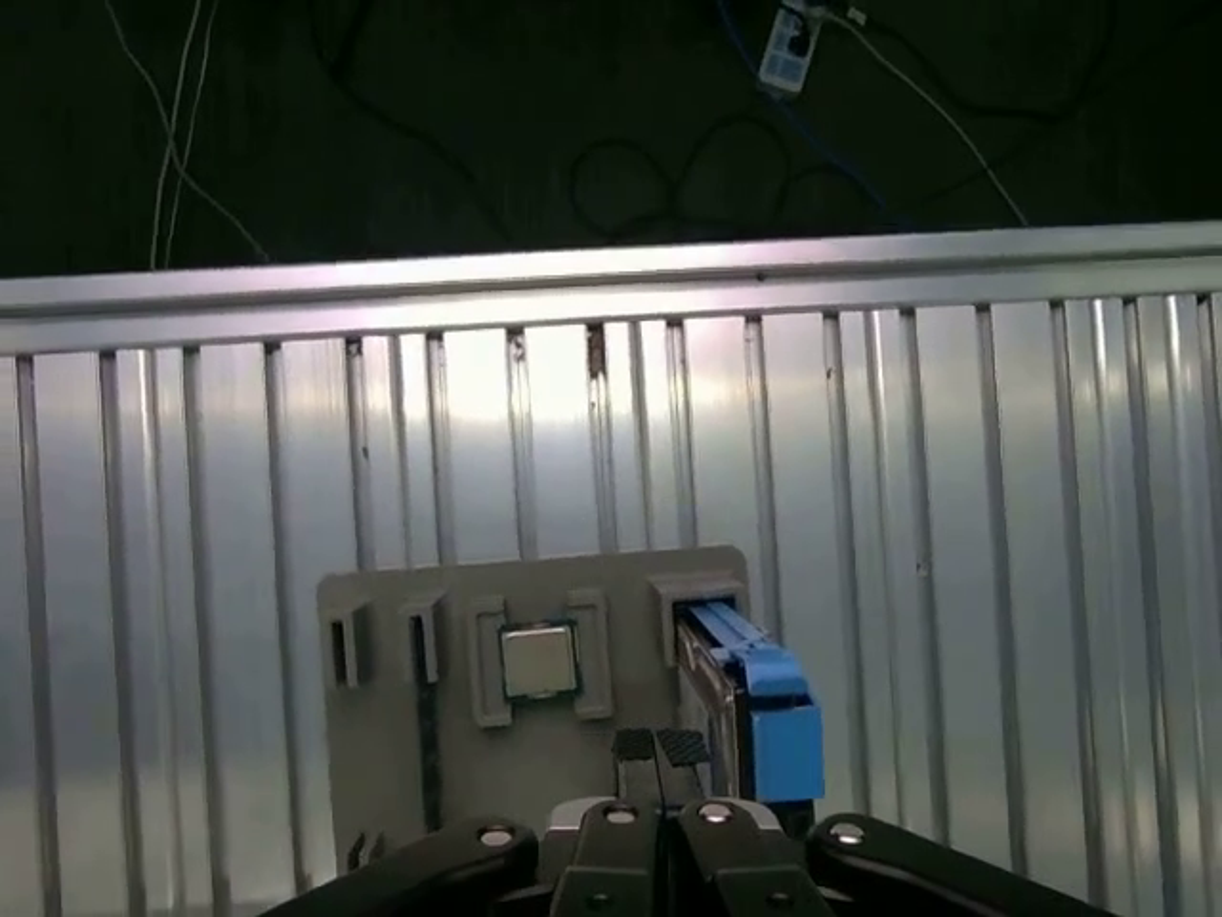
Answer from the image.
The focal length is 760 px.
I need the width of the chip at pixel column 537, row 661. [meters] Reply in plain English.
About 0.034 m.
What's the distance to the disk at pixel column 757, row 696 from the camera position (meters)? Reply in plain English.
0.220 m or so.
